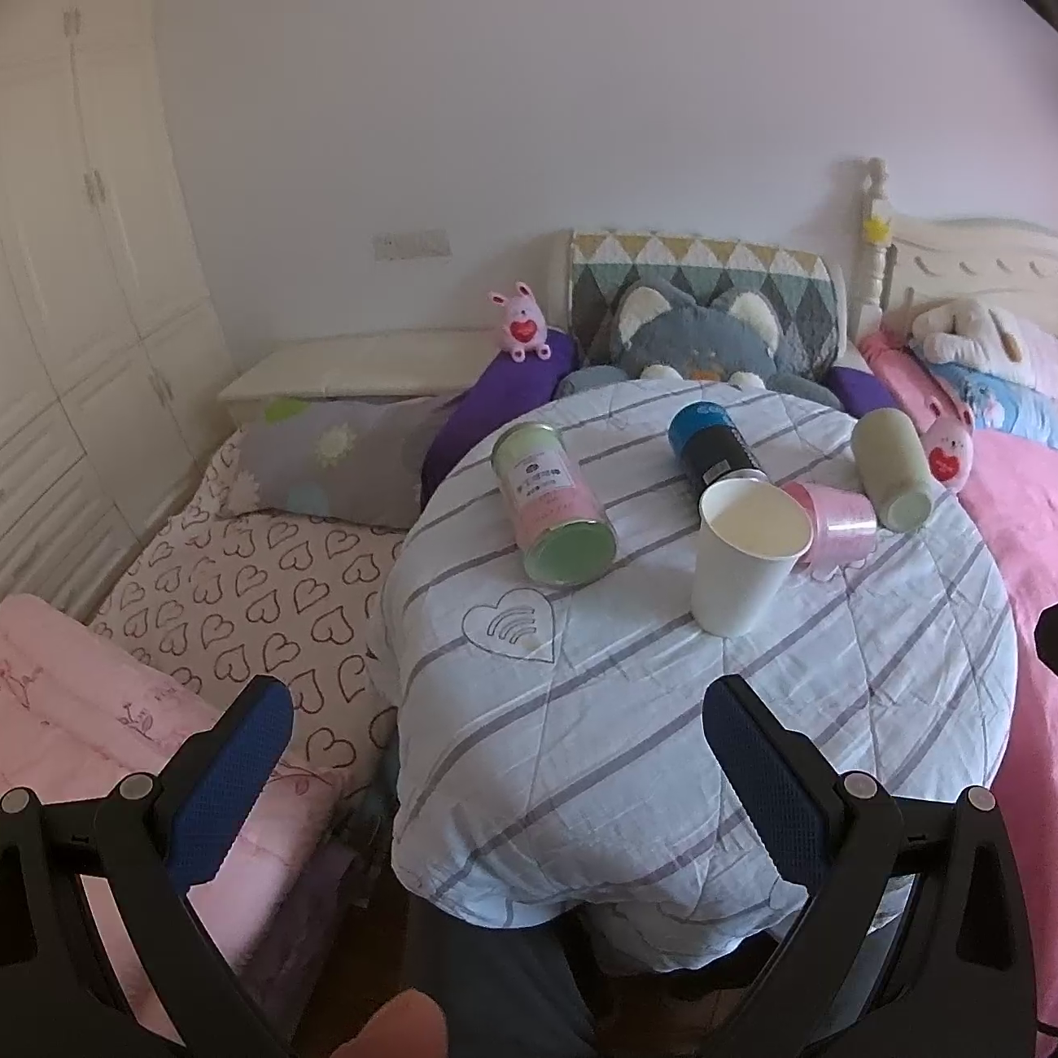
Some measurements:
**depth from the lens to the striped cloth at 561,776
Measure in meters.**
About 0.25 meters.

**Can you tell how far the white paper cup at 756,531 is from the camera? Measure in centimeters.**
About 26 centimeters.

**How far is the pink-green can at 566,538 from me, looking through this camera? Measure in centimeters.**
About 33 centimeters.

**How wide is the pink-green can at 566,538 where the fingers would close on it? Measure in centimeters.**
About 6 centimeters.

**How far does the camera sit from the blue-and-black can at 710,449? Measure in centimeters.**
About 37 centimeters.

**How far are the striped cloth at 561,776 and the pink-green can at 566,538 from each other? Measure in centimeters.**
About 15 centimeters.

